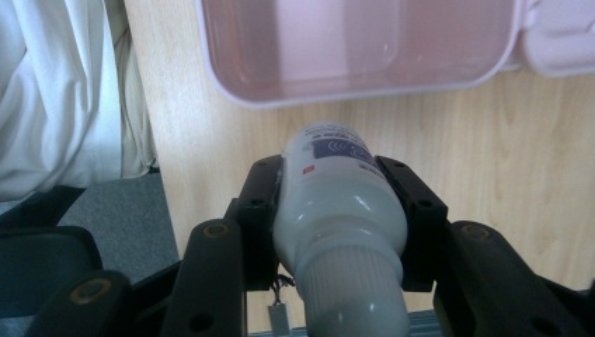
[request] For this image, determine the depth of the spot at 236,316.
[reply] 0.048 meters
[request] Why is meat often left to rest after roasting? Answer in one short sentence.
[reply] Resting helps the meat keep its juices when it is cut.
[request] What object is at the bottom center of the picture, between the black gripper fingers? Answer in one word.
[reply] Bottle
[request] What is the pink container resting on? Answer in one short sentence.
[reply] The pink container is resting on a light wooden table.
[request] Which sits in front relative to the camera, the spot at 122,202 or the spot at 230,107?
[reply] The spot at 230,107
[request] How far from the camera would you say the spot at 459,118 is?
[reply] 0.301 meters
[request] The white bottle located at 334,204 vs the spot at 244,166: is the first one nearer the camera? (Y/N)
[reply] Y
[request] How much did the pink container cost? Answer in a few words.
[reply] Can't tell from the photo.
